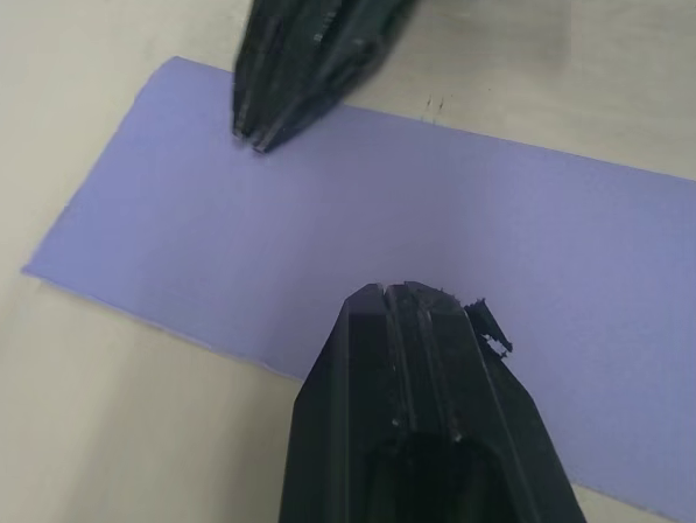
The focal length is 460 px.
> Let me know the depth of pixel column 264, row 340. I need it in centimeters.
10.1
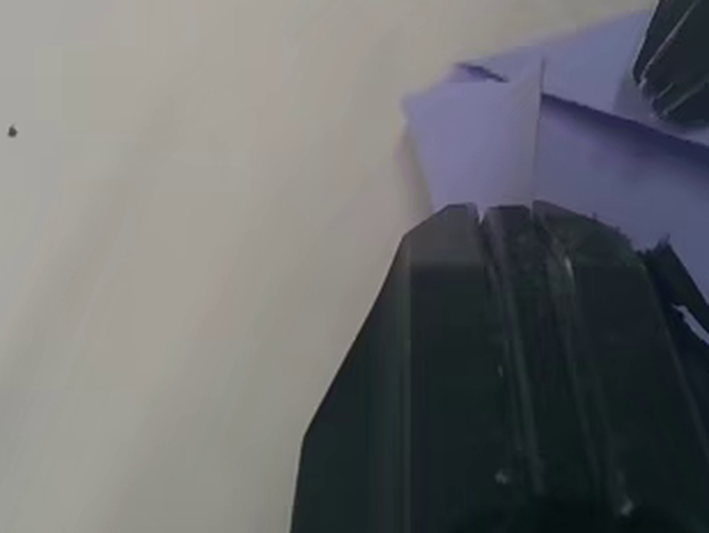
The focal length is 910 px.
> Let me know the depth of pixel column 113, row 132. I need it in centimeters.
13.0
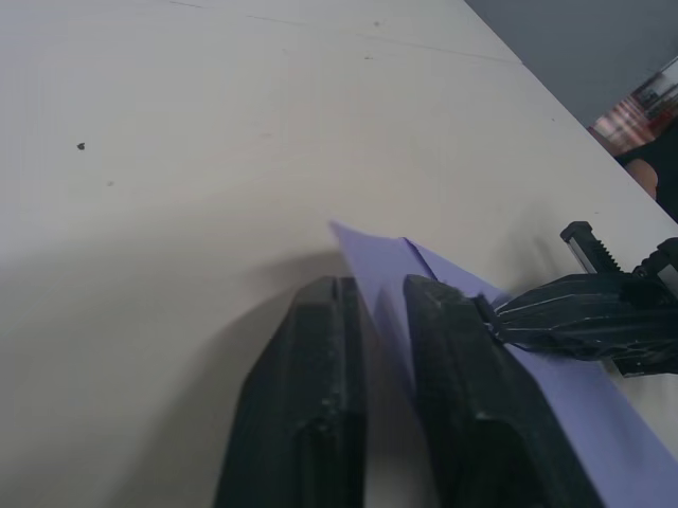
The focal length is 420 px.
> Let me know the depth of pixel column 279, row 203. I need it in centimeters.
12.5
